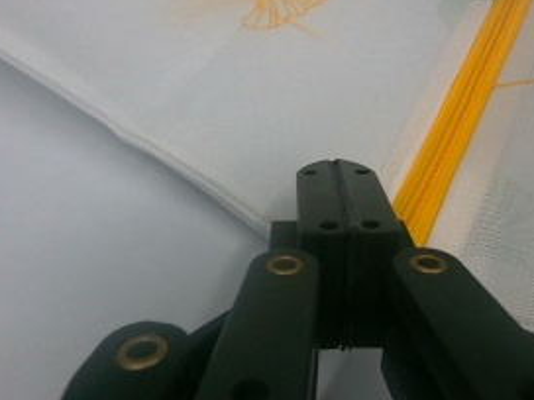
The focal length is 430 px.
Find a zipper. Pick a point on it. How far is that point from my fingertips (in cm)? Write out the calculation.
Where the fingertips would meet: pixel (323, 193), depth ≈ 10.8 cm
Zipper: pixel (421, 197), depth ≈ 11.2 cm
Ahead = object depth − fingertip depth = 11.2 − 10.8 = 0.4 cm
Right of the fingertips ≈ 2.6 cm
Down from the fingertips ≈ 0.1 cm
Distance = √(ahead² + right² + down²) = √(0.4² + 2.6² + 0.1²) = 2.6 cm
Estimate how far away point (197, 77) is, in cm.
13.0
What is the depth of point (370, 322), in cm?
8.2
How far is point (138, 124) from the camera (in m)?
0.120
